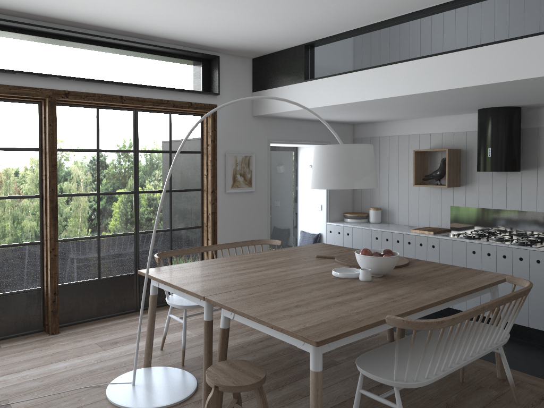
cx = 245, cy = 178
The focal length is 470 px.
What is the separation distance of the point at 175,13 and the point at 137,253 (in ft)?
8.09

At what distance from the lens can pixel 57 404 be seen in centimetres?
305

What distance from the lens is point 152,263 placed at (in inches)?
200

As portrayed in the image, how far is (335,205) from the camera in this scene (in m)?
6.67

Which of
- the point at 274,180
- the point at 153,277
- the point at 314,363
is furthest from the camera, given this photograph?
the point at 274,180

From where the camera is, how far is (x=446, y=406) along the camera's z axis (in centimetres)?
302

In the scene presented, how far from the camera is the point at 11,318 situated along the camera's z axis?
4233 mm

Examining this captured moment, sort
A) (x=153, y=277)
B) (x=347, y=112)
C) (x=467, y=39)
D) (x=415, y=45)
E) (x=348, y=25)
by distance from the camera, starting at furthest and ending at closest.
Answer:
(x=347, y=112)
(x=348, y=25)
(x=415, y=45)
(x=467, y=39)
(x=153, y=277)

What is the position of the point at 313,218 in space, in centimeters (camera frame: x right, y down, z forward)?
(99, 57, 677)

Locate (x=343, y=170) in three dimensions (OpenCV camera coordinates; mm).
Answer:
(627, -55, 2985)

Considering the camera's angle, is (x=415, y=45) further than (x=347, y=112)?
No

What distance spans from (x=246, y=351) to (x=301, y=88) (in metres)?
2.73

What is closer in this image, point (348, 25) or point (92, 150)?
point (348, 25)

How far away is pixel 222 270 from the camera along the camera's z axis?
3.59 metres

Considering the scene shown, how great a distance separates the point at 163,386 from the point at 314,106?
119 inches

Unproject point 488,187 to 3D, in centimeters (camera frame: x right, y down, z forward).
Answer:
(278, 10, 537)

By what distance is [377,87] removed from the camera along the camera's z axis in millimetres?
4273

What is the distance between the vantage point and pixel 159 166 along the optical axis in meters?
5.11

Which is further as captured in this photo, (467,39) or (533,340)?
(533,340)

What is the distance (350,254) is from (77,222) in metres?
2.61

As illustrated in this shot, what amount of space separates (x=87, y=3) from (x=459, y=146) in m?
4.38

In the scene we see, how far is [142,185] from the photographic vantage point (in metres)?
5.00

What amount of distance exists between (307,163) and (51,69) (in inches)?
148
